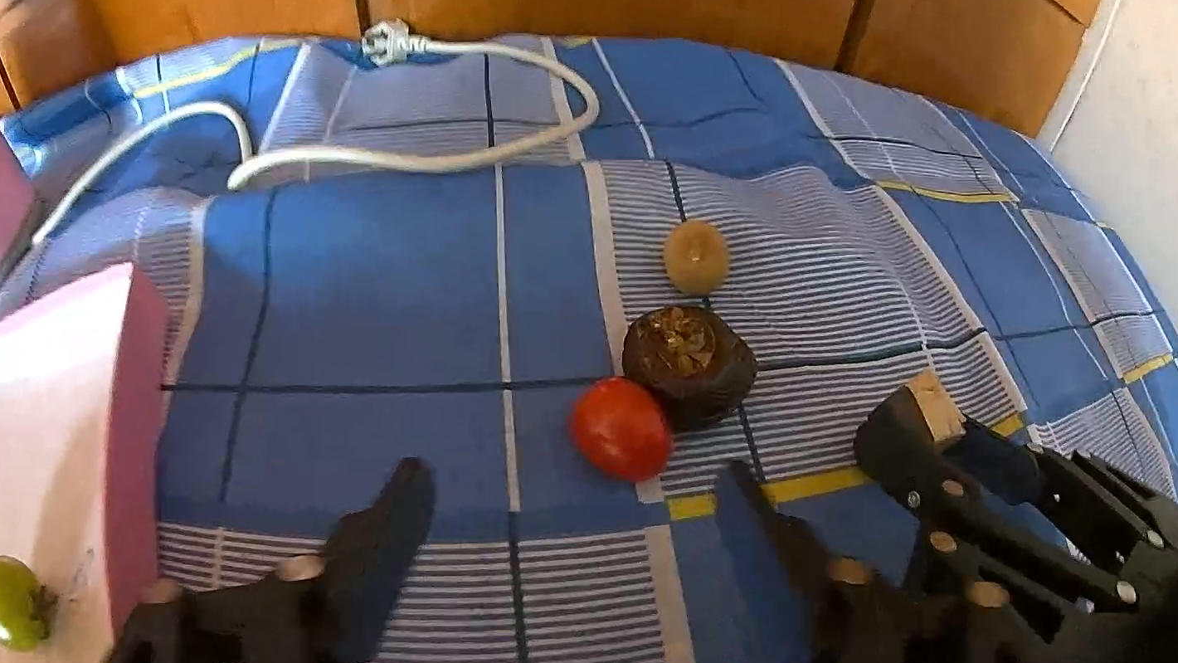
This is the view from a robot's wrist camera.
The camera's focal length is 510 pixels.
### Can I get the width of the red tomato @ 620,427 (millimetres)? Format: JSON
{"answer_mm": 31}

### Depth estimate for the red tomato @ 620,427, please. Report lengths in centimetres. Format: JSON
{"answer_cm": 13.6}

